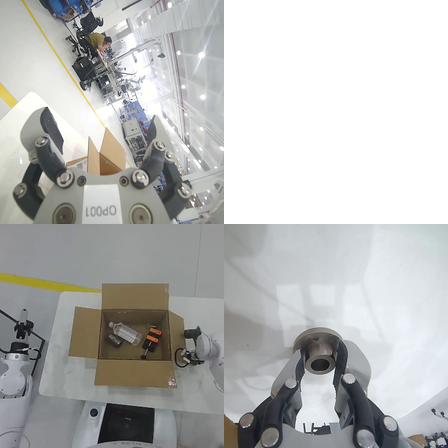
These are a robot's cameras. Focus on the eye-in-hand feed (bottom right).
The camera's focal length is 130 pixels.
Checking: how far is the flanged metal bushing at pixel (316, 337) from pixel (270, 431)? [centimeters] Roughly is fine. 9
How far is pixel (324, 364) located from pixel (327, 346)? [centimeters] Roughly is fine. 2
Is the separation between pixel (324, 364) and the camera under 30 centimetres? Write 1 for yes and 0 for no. 1
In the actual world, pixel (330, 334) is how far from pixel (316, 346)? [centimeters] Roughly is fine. 2
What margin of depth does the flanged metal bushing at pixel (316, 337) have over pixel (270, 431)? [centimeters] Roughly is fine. 8
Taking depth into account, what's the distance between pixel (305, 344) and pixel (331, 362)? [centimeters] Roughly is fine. 3
